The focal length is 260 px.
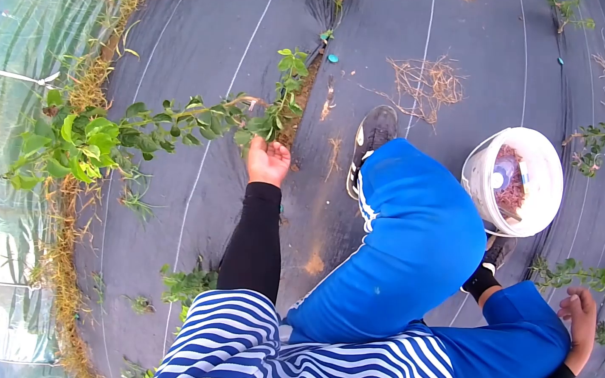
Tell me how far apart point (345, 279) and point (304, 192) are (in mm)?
426

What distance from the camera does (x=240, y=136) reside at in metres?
0.576

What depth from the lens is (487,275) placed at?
1.776 feet

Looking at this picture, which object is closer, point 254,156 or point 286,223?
point 254,156

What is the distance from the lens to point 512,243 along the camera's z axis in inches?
21.86

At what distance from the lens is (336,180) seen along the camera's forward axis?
709 millimetres

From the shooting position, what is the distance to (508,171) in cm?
44.6

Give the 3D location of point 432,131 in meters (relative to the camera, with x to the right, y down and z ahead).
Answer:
(0.372, -0.161, 0.667)

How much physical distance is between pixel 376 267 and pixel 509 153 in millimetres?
577

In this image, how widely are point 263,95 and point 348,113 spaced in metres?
0.244

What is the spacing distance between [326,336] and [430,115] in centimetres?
62.4

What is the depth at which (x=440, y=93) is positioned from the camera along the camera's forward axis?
0.653 meters

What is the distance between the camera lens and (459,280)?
243 millimetres

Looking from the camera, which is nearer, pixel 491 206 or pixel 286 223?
pixel 491 206

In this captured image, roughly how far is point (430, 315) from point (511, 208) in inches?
15.43

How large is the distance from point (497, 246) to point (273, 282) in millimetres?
622

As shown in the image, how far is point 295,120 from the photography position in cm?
71.7

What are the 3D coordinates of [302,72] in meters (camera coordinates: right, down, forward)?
(0.000, -0.208, 0.432)

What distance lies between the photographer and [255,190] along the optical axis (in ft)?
1.501

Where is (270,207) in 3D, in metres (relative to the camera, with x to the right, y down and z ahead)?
(-0.055, 0.031, 0.446)
